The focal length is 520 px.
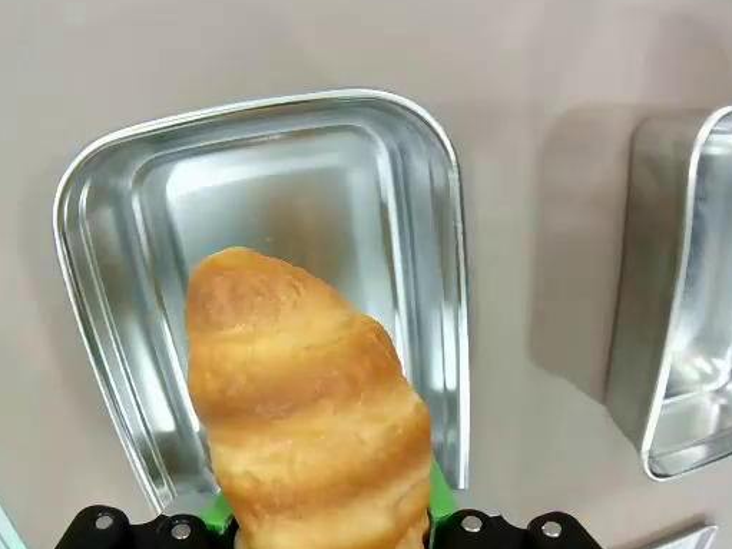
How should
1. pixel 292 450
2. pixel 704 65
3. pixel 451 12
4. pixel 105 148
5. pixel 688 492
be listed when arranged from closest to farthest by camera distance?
pixel 292 450
pixel 105 148
pixel 451 12
pixel 704 65
pixel 688 492

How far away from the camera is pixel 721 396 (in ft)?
0.860

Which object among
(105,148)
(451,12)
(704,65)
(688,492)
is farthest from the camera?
(688,492)

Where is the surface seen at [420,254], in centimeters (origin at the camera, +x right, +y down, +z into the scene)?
(2.1, -0.8, 19.7)

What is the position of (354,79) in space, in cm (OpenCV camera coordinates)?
(-0.4, -7.7, 19.7)

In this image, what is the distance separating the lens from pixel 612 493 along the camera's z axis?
29.6cm

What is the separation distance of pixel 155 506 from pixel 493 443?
17.4 cm

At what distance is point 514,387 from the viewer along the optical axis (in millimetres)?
253

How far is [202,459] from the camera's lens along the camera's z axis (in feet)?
0.753

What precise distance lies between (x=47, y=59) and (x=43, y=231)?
2.92 inches

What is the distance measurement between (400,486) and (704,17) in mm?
267

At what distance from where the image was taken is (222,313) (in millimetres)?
97

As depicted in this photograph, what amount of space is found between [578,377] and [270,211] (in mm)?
180

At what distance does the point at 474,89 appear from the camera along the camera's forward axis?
204 mm

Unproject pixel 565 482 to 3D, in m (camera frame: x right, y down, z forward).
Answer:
(0.123, 0.124, 0.284)

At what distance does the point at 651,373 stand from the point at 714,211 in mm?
106

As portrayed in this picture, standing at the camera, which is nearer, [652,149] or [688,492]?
[652,149]

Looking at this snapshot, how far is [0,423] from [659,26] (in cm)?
38.9

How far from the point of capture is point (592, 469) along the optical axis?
11.19 inches

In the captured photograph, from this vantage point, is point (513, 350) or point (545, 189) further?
point (513, 350)

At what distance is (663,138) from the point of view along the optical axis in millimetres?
191

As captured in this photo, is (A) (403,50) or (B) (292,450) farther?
(A) (403,50)

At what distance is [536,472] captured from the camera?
0.276 meters
